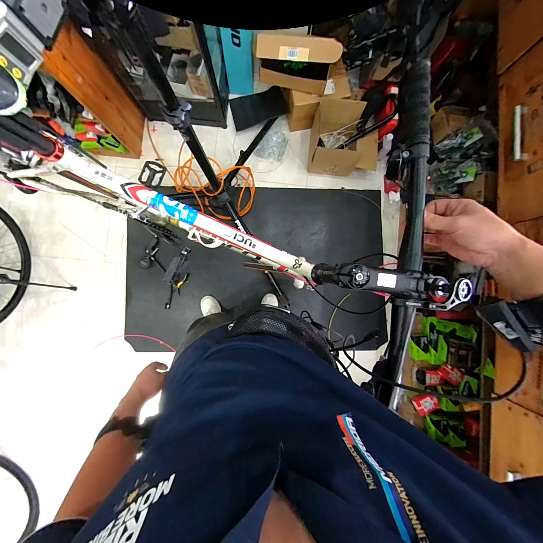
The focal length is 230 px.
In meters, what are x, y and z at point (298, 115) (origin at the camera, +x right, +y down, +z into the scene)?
(0.158, -0.918, 1.344)

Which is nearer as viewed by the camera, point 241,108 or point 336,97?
point 336,97

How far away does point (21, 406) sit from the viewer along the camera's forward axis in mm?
1456

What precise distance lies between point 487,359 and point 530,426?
42.5cm

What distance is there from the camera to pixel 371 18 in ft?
3.842

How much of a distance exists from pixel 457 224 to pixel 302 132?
4.757 ft

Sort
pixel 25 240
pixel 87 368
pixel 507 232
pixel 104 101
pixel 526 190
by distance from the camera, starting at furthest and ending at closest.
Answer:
pixel 87 368 > pixel 25 240 > pixel 104 101 > pixel 526 190 > pixel 507 232

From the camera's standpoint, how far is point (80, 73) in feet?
3.276

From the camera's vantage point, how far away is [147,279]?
1390mm

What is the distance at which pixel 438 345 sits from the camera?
1.301m

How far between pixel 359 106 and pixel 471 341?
141.0cm

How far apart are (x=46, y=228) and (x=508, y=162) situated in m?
2.370

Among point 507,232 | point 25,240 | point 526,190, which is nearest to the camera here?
point 507,232

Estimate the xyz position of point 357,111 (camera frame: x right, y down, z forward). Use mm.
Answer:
(499, -930, 1328)

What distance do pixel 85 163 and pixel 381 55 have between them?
1.566m

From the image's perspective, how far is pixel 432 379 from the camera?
133.0 centimetres

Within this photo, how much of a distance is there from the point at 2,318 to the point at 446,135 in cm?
259.0

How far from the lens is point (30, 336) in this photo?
56.96 inches

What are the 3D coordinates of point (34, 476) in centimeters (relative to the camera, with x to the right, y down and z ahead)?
(-147.8, 127.7, 142.2)

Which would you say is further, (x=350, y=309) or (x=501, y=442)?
(x=350, y=309)

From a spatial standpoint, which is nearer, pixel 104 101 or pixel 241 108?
pixel 104 101

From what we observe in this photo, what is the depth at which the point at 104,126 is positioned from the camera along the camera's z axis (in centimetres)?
120.4

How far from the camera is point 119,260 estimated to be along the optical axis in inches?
65.55
